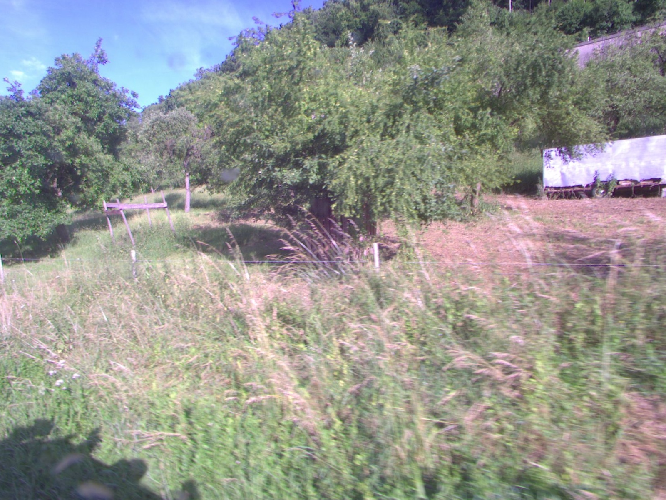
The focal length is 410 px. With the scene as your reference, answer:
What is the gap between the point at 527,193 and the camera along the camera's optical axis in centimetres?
2183

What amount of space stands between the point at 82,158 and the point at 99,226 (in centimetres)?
361

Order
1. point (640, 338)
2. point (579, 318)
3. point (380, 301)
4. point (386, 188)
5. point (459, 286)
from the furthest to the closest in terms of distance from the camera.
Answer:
point (459, 286), point (386, 188), point (380, 301), point (579, 318), point (640, 338)

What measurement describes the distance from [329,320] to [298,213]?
614 centimetres

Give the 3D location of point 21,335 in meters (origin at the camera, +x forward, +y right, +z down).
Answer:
(5.65, -4.36, 1.14)

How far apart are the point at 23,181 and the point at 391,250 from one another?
13720 mm

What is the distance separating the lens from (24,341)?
17.8 feet

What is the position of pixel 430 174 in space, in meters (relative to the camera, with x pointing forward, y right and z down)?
(7.52, 1.78, -1.32)

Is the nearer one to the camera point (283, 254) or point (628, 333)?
point (628, 333)

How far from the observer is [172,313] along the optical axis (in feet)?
19.3

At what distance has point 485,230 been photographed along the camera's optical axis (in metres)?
13.9

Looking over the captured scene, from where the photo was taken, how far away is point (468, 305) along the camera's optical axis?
6830 mm

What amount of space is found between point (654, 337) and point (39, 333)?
728 cm

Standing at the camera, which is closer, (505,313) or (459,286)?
(505,313)

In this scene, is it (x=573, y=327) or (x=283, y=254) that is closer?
(x=573, y=327)

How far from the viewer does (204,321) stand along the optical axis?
567 cm

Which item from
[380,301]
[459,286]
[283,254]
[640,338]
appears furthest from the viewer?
[283,254]

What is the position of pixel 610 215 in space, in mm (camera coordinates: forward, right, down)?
(14933, 10053, -1186)

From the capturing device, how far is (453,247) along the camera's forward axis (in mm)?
12195

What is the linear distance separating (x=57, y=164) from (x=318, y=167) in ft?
43.5

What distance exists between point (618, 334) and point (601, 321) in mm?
329

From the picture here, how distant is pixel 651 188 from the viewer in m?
18.1

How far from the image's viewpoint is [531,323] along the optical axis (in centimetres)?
392
